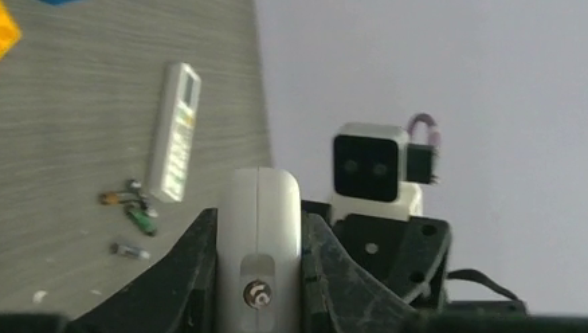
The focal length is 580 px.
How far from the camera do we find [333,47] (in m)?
0.88

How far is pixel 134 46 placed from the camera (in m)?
0.56

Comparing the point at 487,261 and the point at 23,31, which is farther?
the point at 487,261

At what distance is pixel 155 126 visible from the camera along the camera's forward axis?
1.914 feet

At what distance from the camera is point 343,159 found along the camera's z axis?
0.35 meters

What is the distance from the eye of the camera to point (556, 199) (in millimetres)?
818

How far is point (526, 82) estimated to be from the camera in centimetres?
81.4

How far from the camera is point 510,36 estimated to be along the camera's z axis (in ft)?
2.67

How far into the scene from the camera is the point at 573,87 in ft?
2.62

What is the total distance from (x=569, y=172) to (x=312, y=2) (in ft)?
1.45

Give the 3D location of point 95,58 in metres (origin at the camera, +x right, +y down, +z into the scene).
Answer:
(-0.175, -0.095, 0.500)

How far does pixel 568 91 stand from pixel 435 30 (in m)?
0.20

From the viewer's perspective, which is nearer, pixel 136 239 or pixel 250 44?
pixel 136 239

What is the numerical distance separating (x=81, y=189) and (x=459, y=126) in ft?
1.84

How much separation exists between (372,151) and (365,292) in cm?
25.9

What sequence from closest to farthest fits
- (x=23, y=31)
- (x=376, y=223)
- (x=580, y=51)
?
(x=376, y=223)
(x=23, y=31)
(x=580, y=51)

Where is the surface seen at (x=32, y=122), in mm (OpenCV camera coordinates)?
(-194, -32, 420)

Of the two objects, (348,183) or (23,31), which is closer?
(348,183)

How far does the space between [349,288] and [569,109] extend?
80.5 cm

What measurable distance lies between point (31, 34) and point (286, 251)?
39.2 centimetres

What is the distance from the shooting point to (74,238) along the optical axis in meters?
0.45

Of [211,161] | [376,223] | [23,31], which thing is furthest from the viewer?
[211,161]

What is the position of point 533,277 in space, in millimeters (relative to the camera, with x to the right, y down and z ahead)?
(336, 155, 835)
